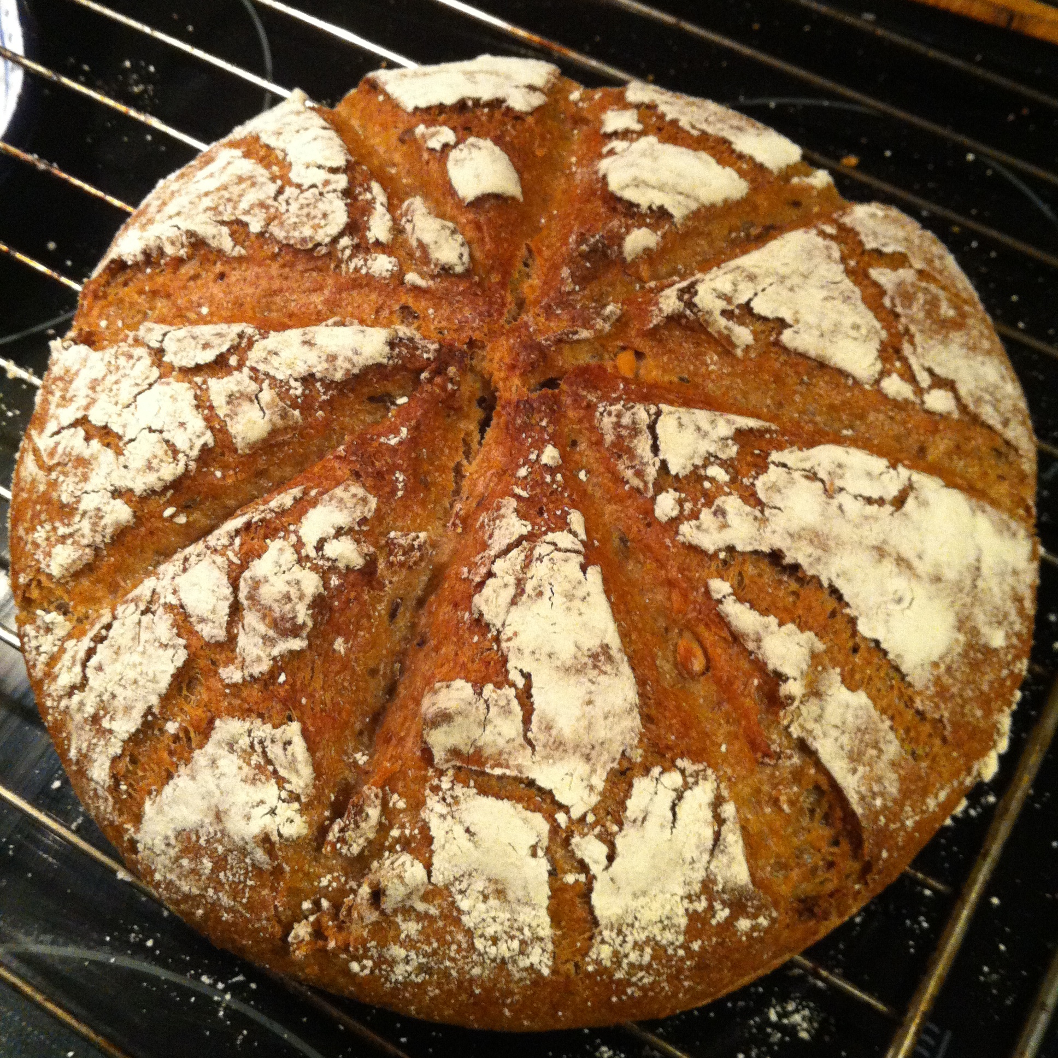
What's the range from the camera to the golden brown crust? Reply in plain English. It's about 33.0 centimetres away.
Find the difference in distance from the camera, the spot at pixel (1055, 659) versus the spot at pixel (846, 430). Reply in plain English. 6.3 centimetres more distance.
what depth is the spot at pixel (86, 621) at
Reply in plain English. Approximately 35.1 centimetres.
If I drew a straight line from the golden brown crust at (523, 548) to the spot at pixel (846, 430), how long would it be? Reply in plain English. My estimate is 8.8 centimetres.
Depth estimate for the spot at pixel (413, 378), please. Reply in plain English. Estimated at 35.3 centimetres.
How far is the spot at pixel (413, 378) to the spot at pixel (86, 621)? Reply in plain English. I get 10.1 centimetres.
